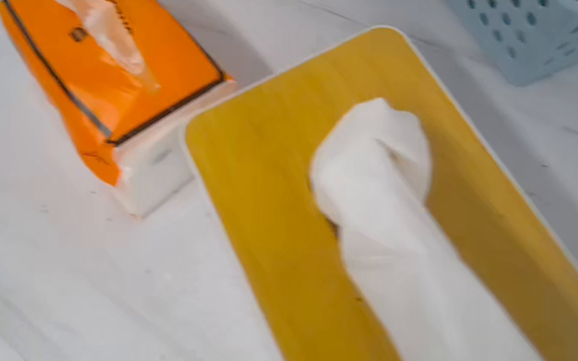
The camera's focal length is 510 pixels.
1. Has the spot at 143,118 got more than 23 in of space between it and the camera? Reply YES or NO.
NO
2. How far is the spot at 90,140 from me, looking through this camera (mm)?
Approximately 292 mm.
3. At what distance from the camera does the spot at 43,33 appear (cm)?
30.1 cm from the camera.
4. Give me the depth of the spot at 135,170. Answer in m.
Looks like 0.293 m.
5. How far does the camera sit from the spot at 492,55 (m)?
0.390 m.
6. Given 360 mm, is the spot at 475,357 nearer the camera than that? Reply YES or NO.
YES
